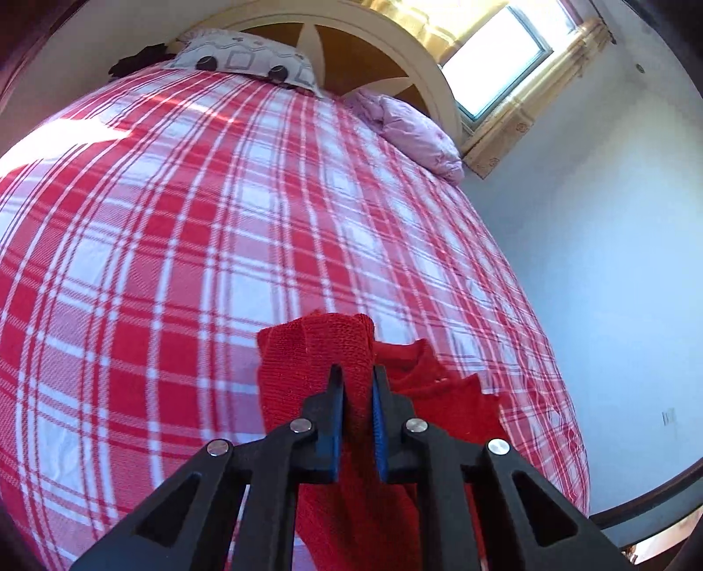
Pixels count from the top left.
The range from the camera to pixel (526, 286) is 171.5 centimetres.
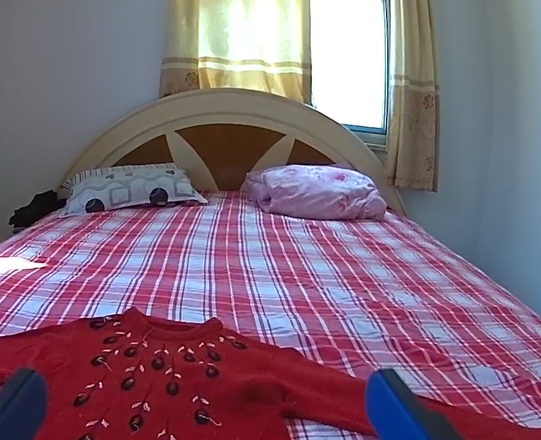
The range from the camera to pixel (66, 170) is 193.9 centimetres.
